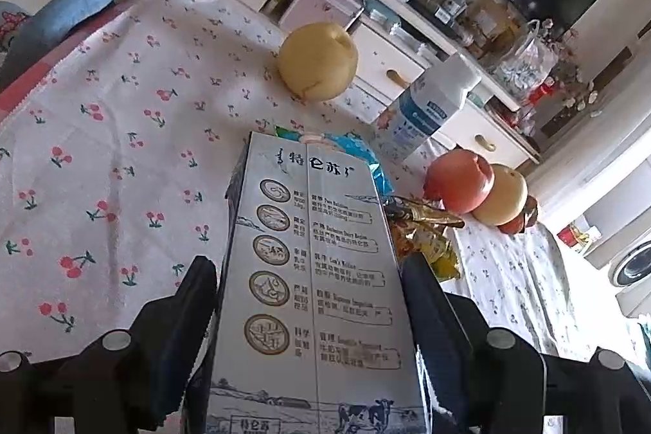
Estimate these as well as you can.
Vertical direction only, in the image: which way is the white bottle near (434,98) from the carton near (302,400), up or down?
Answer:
up
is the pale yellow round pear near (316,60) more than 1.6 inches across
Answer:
yes
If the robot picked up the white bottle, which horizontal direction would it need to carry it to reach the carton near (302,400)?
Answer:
left
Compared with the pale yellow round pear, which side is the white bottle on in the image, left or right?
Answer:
right
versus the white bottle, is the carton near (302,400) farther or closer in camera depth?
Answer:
closer
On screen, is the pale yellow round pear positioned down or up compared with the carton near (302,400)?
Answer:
up
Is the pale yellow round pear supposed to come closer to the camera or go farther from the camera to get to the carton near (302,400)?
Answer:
closer
